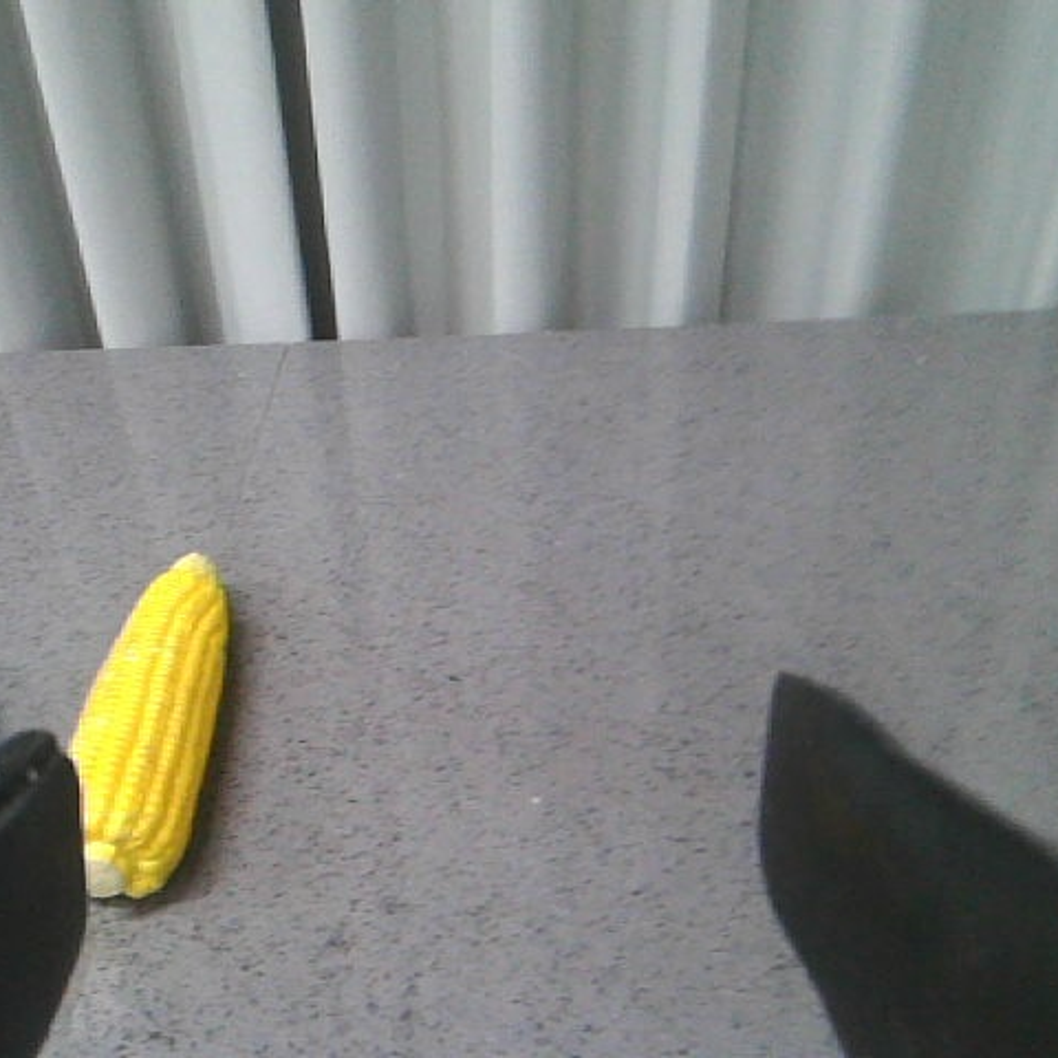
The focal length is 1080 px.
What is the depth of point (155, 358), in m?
0.782
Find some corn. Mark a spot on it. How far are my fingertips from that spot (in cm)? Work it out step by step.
Where the fingertips would meet: pixel (435, 801), depth ≈ 11.7 cm
Corn: pixel (142, 737), depth ≈ 39.4 cm
Ahead = object depth - fingertip depth = 39.4 - 11.7 = 27.7 cm
Right of the fingertips ≈ -9.9 cm
Down from the fingertips ≈ 5.3 cm
Straight-line distance = sqrt(ahead^2 + right^2 + down^2) = sqrt(27.7^2 + (-9.9)^2 + 5.3^2) = 29.9 cm
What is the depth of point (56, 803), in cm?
10.7
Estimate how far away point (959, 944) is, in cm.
8.0
